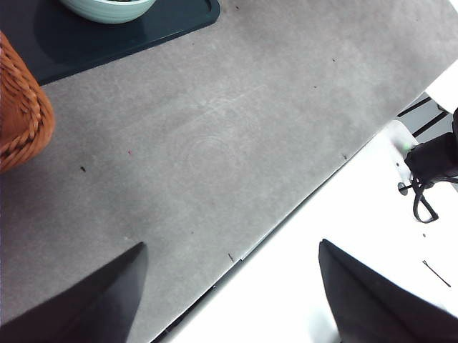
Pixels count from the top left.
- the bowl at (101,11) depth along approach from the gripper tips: 23 cm.
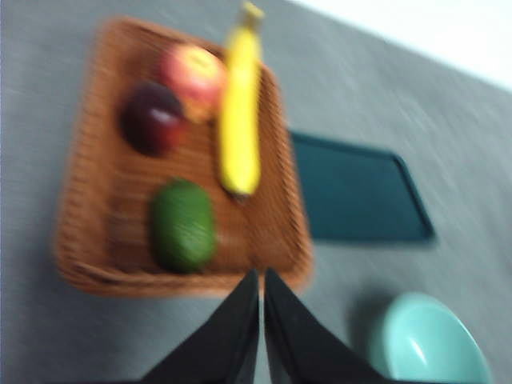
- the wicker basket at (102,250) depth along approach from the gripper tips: 15 cm.
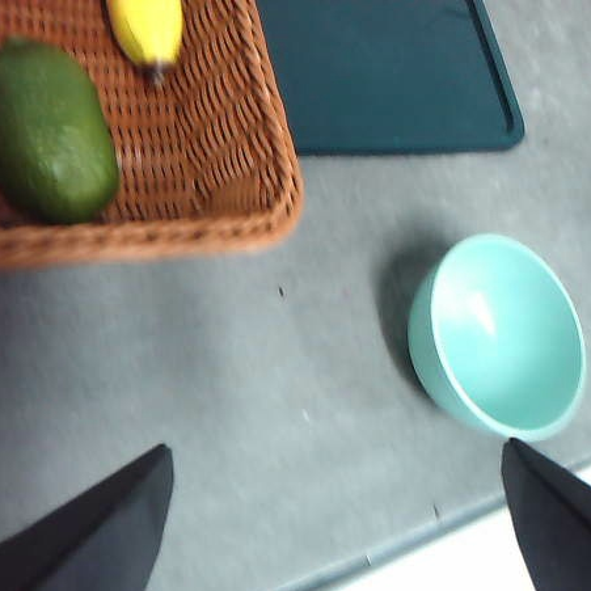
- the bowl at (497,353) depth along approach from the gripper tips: 26 cm.
